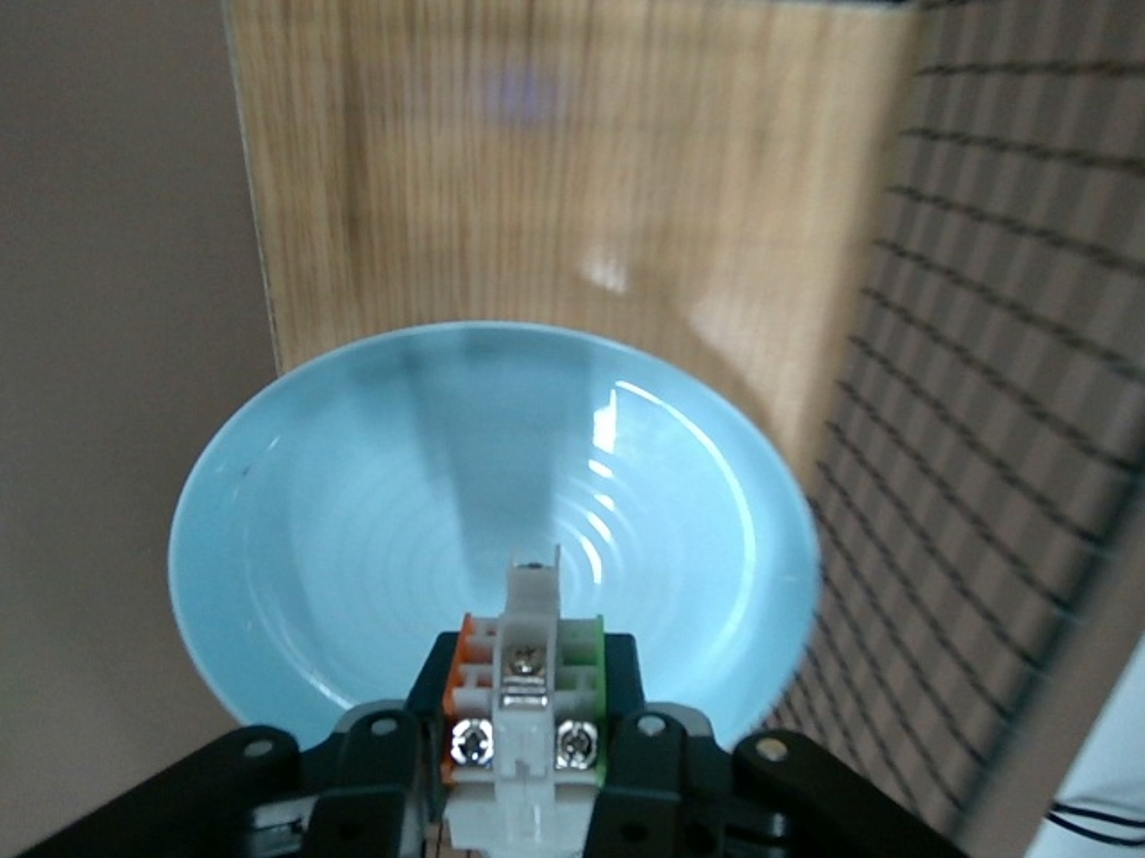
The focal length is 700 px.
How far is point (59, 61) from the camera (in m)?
0.285
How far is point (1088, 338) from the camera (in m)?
0.116
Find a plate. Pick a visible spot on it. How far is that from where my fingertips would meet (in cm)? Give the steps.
Where the fingertips would meet: pixel (534, 698), depth ~ 16.4 cm
Plate: pixel (355, 513), depth ~ 20.4 cm
Ahead = object depth - fingertip depth = 20.4 - 16.4 = 4.0 cm
Right of the fingertips ~ -5.5 cm
Down from the fingertips ~ -3.9 cm
Straight-line distance = sqrt(ahead**2 + right**2 + down**2) = sqrt(4.0**2 + (-5.5)**2 + (-3.9)**2) = 7.8 cm
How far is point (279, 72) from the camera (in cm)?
15.5
